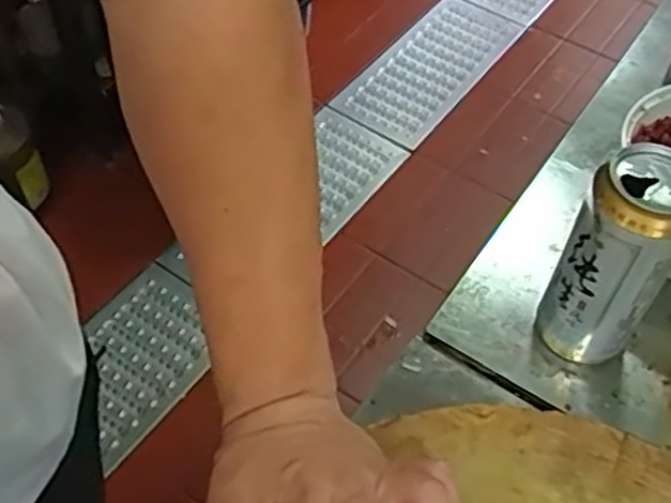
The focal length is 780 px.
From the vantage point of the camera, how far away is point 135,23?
1.153 feet

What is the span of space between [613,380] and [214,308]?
308mm

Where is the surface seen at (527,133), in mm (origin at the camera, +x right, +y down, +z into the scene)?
(464, -287, 1877)

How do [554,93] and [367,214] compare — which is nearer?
[367,214]

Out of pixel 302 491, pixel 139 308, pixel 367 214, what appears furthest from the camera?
pixel 367 214

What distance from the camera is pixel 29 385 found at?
0.482 metres

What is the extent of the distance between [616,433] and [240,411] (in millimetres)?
222

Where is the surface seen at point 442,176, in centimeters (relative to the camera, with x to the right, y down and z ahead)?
(24.4, -17.2, 177.0)

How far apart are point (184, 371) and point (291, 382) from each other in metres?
1.094

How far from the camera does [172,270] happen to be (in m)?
1.578

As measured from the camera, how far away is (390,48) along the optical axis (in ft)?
6.671

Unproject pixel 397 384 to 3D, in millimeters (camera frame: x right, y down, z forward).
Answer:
(44, 94, 555)

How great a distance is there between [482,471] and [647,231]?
0.538 feet

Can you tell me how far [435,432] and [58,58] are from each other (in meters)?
1.359

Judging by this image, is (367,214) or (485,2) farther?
(485,2)

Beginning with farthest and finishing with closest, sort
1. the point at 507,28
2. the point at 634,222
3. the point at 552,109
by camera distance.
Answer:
the point at 507,28 → the point at 552,109 → the point at 634,222

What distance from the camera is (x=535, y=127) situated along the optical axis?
188.3 centimetres

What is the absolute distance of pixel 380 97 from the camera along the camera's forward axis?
1.911 m

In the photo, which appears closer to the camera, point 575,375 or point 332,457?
point 332,457

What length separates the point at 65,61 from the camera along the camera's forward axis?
1572 millimetres

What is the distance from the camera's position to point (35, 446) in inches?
20.32

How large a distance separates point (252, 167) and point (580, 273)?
23.1 cm

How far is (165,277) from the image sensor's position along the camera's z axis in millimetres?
1568
